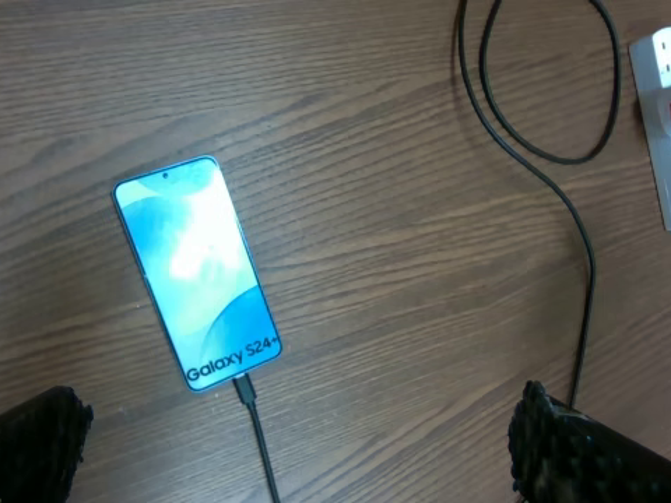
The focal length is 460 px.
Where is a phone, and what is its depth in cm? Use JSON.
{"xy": [174, 201], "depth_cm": 31.7}
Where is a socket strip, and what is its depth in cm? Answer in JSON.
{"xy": [661, 53], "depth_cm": 44.4}
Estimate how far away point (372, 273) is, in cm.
37.6
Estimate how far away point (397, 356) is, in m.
0.385
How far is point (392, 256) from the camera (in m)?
0.382
